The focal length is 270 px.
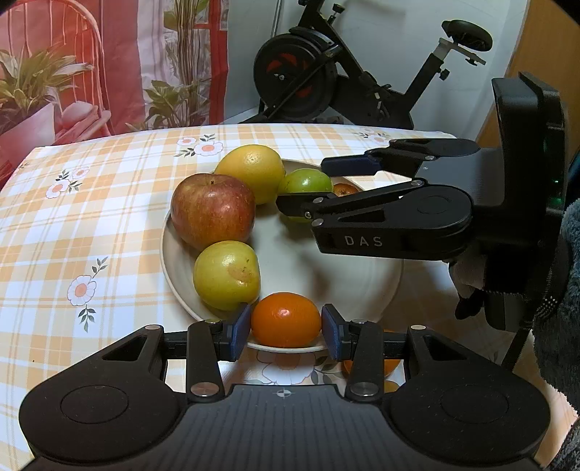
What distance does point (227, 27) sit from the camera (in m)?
0.687

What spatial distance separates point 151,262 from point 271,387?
0.607ft

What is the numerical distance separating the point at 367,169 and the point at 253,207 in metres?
0.100

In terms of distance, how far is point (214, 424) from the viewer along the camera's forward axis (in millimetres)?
48

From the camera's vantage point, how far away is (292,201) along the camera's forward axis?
0.194 m

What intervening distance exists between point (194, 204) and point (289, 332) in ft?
0.346

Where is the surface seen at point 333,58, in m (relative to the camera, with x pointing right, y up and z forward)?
(0.221, 0.835, 0.991)

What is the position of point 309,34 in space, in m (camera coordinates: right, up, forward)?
(0.113, 0.947, 0.944)

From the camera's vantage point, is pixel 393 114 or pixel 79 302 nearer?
pixel 79 302

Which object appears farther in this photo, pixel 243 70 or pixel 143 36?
pixel 243 70

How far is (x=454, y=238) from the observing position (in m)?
0.105

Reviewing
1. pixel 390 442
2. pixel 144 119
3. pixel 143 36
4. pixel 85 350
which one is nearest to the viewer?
pixel 390 442

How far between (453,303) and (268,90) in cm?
138.3

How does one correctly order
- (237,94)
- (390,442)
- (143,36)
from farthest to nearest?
(237,94)
(143,36)
(390,442)

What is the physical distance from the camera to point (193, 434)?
0.044m

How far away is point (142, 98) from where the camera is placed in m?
0.568

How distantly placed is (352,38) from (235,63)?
0.643 meters

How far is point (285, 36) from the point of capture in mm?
1004

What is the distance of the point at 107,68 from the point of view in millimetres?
414

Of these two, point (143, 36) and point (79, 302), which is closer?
point (79, 302)

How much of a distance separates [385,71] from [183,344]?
1.485m

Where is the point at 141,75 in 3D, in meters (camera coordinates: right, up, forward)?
(-0.364, 0.434, 0.522)

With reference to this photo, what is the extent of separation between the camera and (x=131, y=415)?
4.5cm
